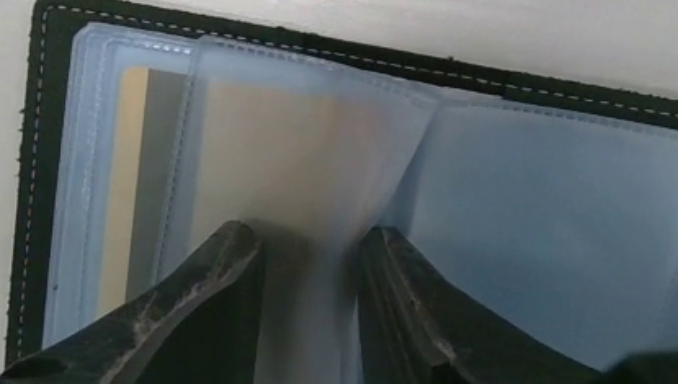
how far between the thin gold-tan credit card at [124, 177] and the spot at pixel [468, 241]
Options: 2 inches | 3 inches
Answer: 3 inches
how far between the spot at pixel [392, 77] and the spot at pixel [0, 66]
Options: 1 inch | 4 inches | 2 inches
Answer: 4 inches
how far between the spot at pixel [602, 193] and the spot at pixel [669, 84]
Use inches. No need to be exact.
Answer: 1 inch
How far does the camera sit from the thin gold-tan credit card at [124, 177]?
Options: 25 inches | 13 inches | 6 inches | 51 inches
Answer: 6 inches
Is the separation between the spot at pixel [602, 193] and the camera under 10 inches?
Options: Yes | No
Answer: Yes
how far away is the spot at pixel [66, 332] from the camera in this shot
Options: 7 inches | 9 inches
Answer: 7 inches
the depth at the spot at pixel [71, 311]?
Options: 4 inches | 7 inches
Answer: 7 inches
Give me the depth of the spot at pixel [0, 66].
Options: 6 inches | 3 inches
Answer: 6 inches
